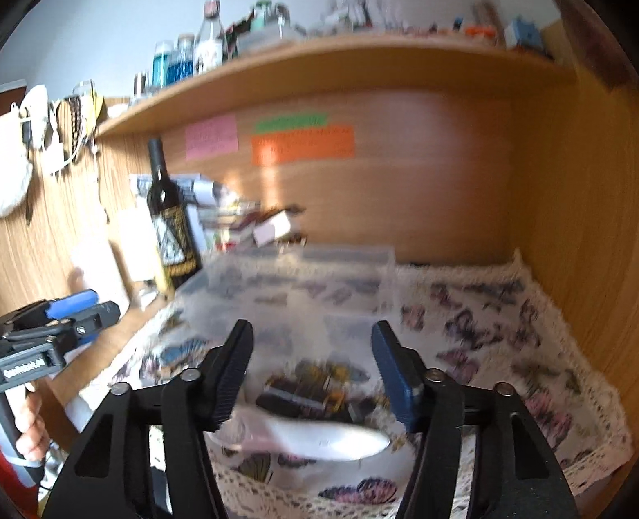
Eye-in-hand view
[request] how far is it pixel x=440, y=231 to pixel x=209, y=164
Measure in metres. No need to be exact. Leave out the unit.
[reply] 0.50
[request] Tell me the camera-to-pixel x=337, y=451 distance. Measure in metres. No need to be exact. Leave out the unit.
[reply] 0.15
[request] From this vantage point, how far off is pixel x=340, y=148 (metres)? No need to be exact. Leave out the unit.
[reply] 0.43
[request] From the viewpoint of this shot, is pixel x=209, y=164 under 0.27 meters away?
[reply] No.
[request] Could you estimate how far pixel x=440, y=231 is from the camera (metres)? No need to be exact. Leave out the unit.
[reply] 0.44
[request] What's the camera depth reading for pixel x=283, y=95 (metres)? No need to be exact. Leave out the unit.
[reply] 0.38
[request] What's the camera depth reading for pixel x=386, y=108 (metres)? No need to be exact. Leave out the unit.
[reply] 0.38
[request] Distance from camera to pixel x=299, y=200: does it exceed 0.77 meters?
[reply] No.
